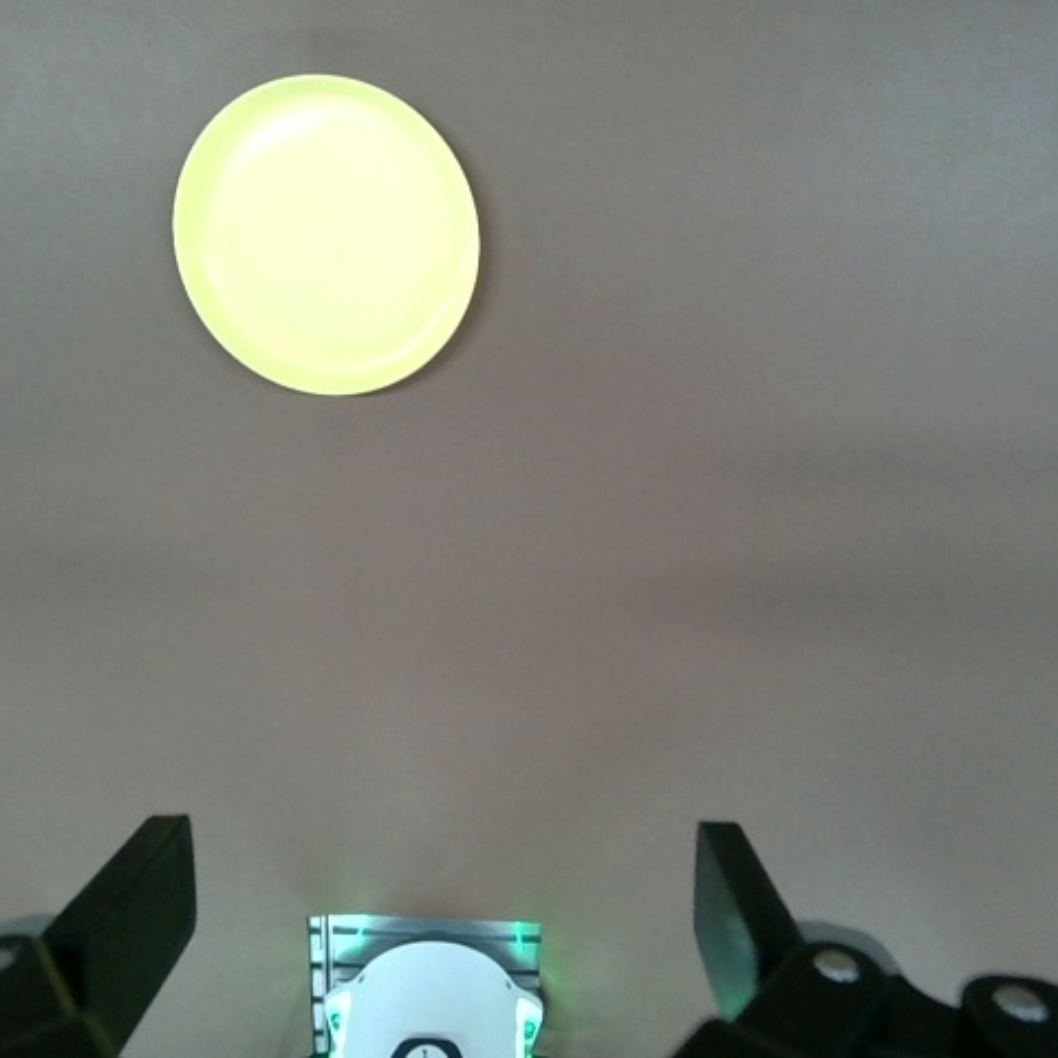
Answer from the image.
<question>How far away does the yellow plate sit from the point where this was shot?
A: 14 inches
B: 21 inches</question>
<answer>B: 21 inches</answer>
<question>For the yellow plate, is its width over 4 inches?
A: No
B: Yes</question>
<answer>B: Yes</answer>
